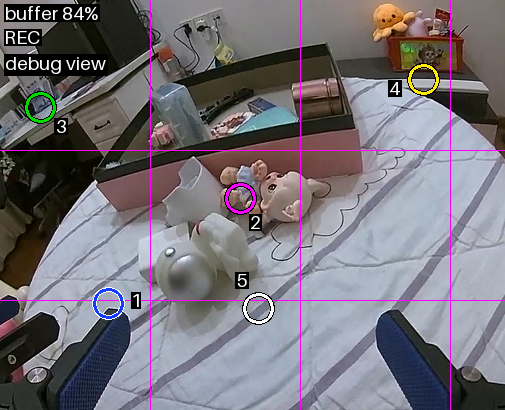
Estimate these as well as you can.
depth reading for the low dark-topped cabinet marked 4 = 37 inches
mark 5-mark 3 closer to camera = mark 5
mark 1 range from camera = 9 inches
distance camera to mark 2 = 10 inches
